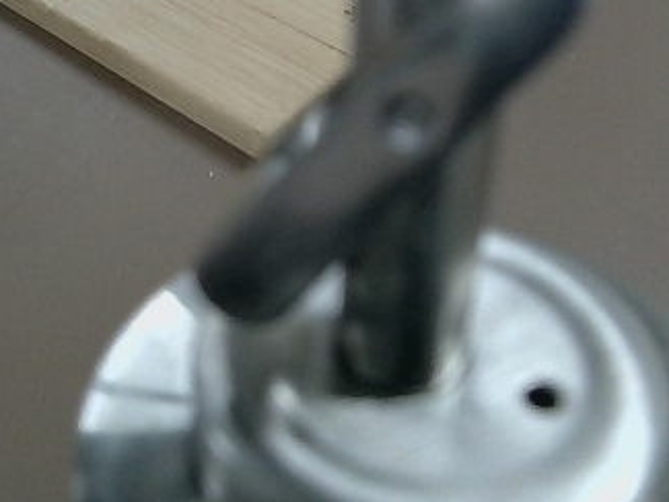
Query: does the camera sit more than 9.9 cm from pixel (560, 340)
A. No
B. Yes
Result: B
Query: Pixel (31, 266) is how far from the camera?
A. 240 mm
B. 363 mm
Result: B
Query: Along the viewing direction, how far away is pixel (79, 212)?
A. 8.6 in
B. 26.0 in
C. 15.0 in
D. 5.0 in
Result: C
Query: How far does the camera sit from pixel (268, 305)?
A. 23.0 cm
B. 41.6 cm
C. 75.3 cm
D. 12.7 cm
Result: D
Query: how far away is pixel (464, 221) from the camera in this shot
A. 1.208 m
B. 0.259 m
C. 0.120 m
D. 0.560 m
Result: C
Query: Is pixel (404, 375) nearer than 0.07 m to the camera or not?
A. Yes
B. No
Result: B
